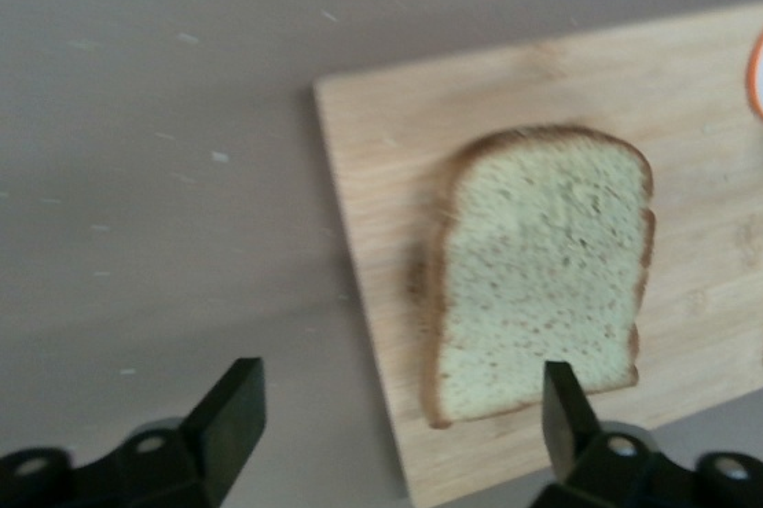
In the camera's picture, would you move the gripper up or down to point at the cutting board at pixel x=414, y=116?
=> Up, in the camera frame.
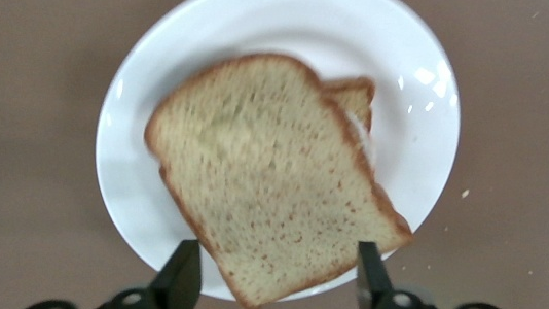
In the camera's picture, would you move the gripper up or down to point at the top slice at pixel x=276, y=186?
=> Up, in the camera frame.
